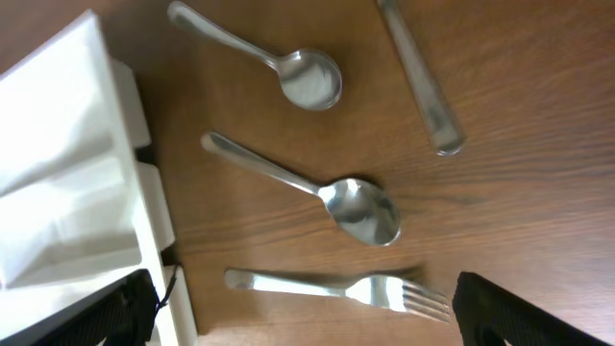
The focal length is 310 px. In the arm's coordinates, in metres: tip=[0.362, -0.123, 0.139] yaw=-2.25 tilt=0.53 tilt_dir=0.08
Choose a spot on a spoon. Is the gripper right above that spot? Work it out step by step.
Spoon: pixel (363, 211)
Going straight down, the gripper lands at: (380, 208)
Gap right in the image ≈ -0.013 m
Gap up in the image ≈ -0.003 m
Image right, in the arm's axes = (cos(yaw), sin(yaw)) = (cos(-2.25), sin(-2.25)) = (-0.628, -0.778)
Image up, in the arm's axes = (-sin(yaw), cos(yaw)) = (0.778, -0.628)
Move = gap right * image right + gap up * image up = -0.013 * (-0.628, -0.778) + (-0.003) * (0.778, -0.628) = (0.006, 0.012) m
Target = tip + move = (0.362, -0.123) + (0.006, 0.012) = (0.368, -0.111) m
Distance to move = sqrt(0.006^2 + 0.012^2) = 0.013 m
Lined up (within 0.02 m)? 0.013 < 0.02, so yes
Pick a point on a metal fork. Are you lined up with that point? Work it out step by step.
Metal fork: pixel (382, 291)
Going straight down, the gripper lands at: (380, 208)
Gap right in the image ≈ 0.003 m
Gap up in the image ≈ -0.062 m
Image right, in the arm's axes = (cos(yaw), sin(yaw)) = (cos(-2.25), sin(-2.25)) = (-0.628, -0.778)
Image up, in the arm's axes = (-sin(yaw), cos(yaw)) = (0.778, -0.628)
Move = gap right * image right + gap up * image up = 0.003 * (-0.628, -0.778) + (-0.062) * (0.778, -0.628) = (-0.050, 0.037) m
Target = tip + move = (0.362, -0.123) + (-0.050, 0.037) = (0.312, -0.086) m
Distance to move = sqrt((-0.050)^2 + 0.037^2) = 0.062 m
Lined up (within 0.02 m)? 0.062 >= 0.02, so no
